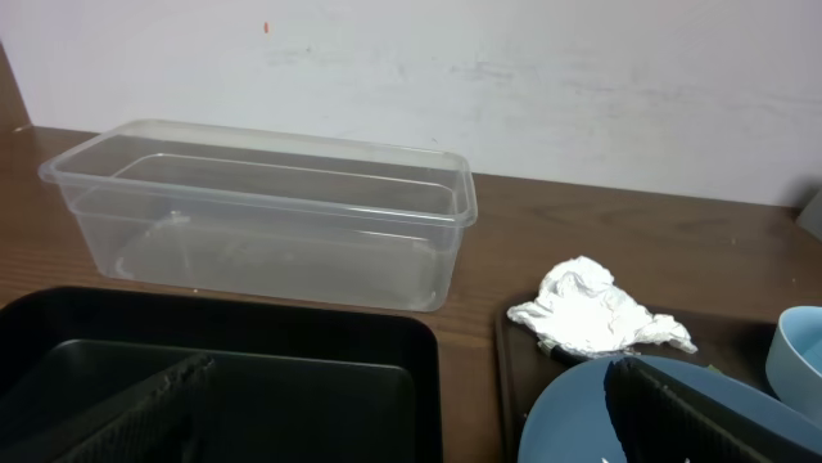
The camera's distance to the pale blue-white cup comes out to 282 mm.
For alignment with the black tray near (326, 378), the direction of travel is left.
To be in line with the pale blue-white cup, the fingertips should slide 260 mm to the right.
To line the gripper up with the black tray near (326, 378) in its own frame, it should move 59 mm to the left and 142 mm down.
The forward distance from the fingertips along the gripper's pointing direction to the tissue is 191 mm.
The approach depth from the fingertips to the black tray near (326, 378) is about 141 mm.
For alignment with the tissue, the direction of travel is right.
